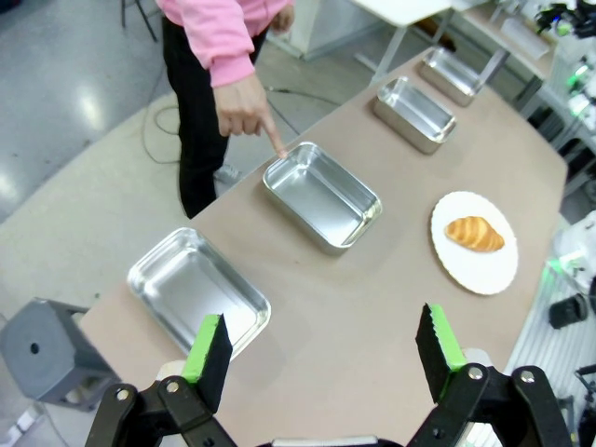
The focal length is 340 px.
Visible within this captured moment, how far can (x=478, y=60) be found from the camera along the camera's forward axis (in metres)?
2.829

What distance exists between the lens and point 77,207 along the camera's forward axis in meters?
1.410

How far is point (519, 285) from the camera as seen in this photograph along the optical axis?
60.6cm

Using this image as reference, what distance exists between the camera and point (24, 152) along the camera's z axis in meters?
1.456

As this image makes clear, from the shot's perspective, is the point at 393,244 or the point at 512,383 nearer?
the point at 512,383

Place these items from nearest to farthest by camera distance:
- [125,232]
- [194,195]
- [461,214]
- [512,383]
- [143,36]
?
[512,383]
[461,214]
[194,195]
[125,232]
[143,36]

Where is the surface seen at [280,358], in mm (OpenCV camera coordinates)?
(-25, 191, 469)

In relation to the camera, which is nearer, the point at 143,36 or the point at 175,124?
the point at 175,124

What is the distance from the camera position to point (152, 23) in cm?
205.6

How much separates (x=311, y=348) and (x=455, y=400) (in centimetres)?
43.1

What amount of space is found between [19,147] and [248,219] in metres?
1.862

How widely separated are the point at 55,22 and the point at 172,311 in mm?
3087

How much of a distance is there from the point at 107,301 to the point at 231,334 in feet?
0.640

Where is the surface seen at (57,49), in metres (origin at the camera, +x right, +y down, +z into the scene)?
(-1.822, -1.353, 1.826)

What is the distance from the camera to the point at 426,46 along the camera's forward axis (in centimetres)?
261.5

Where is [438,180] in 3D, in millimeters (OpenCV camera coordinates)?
(300, -103, 677)

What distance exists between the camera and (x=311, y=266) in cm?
54.1

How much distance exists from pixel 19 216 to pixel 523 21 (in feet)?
10.003

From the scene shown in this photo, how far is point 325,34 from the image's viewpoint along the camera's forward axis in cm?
205.2

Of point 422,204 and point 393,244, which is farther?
point 422,204

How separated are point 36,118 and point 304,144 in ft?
6.472

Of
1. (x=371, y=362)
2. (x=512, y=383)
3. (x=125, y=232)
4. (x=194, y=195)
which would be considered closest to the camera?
(x=512, y=383)

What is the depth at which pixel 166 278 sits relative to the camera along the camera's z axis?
18.64 inches
